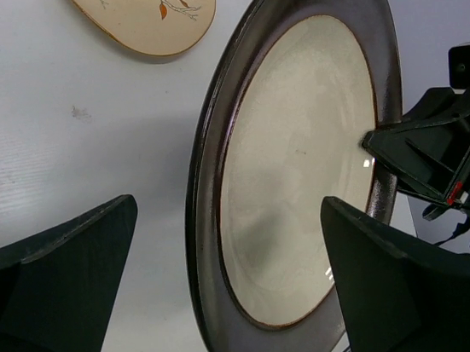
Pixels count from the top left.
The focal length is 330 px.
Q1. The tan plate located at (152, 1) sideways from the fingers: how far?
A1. About 4.1 inches to the left.

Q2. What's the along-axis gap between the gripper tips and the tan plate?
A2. 13.0 inches from the fingertips.

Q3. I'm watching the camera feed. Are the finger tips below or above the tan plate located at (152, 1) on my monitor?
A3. In the shot, the finger tips are below the tan plate located at (152, 1).

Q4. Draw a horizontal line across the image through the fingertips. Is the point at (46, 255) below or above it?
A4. In the image, the point at (46, 255) is below the fingertips.

